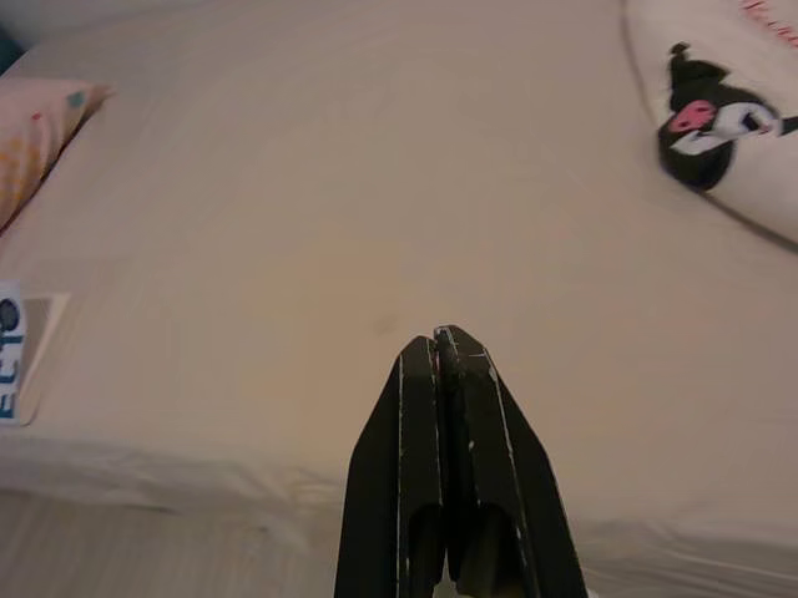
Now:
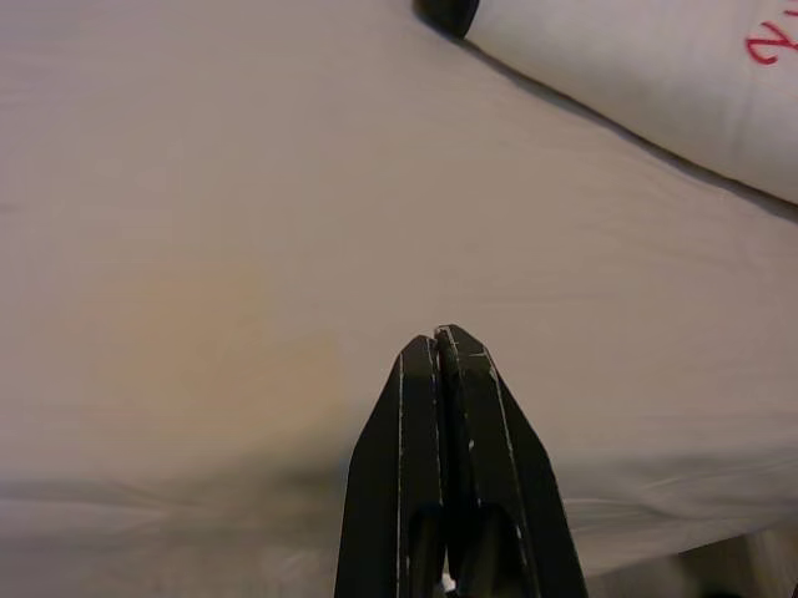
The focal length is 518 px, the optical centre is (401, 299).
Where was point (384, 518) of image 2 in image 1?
on the gripper
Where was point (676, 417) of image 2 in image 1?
out of view
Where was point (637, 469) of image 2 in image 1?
out of view
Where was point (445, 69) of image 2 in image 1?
[691, 218]
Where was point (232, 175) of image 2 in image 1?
[535, 303]
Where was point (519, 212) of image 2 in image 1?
[760, 350]
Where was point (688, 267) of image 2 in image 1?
out of view
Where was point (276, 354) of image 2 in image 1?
[582, 445]
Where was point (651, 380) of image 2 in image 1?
out of view
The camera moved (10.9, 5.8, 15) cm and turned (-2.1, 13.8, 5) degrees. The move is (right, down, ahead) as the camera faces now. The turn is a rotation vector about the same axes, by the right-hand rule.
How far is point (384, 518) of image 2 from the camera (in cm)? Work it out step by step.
Match in image 1: it moves with the camera, so can't triangulate
Depth by eye ~ 6.6 cm
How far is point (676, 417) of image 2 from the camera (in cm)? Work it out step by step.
Match in image 1: out of view, so can't triangulate
Depth by eye ~ 26.1 cm
